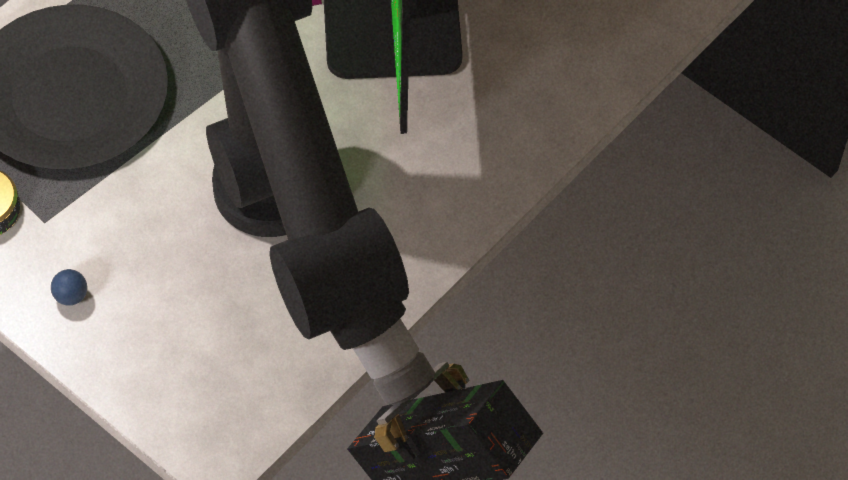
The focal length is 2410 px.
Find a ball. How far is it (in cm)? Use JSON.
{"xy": [68, 287], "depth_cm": 280.3}
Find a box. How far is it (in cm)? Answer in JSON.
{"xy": [454, 437], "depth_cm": 248.8}
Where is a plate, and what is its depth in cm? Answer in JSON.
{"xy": [77, 86], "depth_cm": 299.0}
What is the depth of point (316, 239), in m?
2.49
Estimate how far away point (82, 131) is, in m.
2.96
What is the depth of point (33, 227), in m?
2.89
